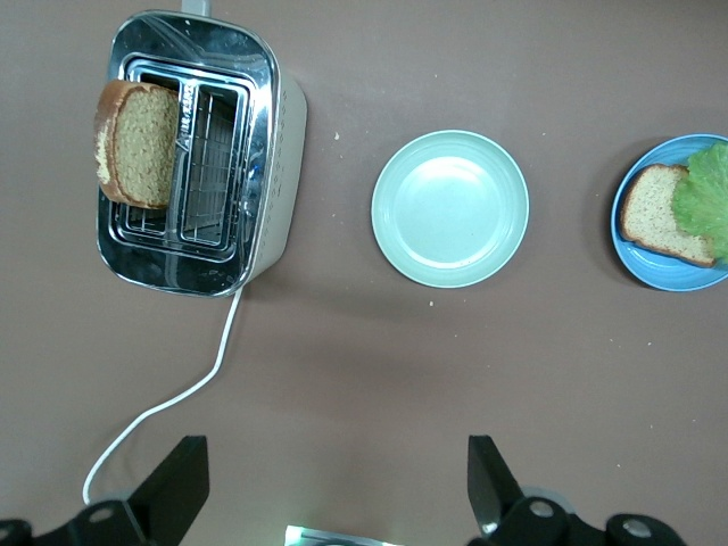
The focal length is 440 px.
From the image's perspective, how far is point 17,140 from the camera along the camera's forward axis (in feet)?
1.893

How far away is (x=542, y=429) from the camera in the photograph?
2.118 feet

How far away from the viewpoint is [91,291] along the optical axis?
2.022ft

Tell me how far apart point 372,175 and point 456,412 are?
1.177 feet

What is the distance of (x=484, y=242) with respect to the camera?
0.584 metres

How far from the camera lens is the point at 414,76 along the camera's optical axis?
55.4 cm

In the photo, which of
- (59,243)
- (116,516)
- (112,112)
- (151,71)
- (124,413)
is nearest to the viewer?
(116,516)

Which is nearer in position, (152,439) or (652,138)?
(652,138)

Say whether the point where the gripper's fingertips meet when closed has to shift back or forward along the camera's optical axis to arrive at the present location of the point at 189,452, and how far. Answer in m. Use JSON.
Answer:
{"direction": "back", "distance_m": 0.029}

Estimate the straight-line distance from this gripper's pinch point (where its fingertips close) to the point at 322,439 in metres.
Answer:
0.526

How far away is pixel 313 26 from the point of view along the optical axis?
0.544 m

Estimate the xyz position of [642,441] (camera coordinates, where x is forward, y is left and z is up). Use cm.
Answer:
(64.6, -40.5, -24.3)

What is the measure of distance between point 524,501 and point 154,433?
0.683 m

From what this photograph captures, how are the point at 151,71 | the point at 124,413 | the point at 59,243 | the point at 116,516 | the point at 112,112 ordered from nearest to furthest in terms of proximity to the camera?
the point at 116,516 → the point at 112,112 → the point at 151,71 → the point at 59,243 → the point at 124,413

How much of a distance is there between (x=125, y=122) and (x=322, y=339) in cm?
36.9

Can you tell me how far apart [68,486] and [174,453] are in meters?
0.730

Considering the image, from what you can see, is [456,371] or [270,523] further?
[270,523]

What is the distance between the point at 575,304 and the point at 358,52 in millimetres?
440

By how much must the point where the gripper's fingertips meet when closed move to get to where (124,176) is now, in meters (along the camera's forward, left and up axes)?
(0.203, 0.194, 0.147)

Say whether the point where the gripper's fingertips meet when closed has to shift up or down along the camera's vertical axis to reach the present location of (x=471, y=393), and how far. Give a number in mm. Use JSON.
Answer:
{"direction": "down", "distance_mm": 105}

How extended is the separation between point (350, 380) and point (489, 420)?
212 mm

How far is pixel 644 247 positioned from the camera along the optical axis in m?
0.571

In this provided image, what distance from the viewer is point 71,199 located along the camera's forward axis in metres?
0.591

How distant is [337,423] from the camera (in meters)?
0.650

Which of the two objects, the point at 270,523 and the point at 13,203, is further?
the point at 270,523

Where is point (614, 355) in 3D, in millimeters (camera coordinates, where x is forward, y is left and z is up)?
(621, -350, -111)

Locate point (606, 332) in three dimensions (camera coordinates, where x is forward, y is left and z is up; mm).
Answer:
(614, -335, -77)
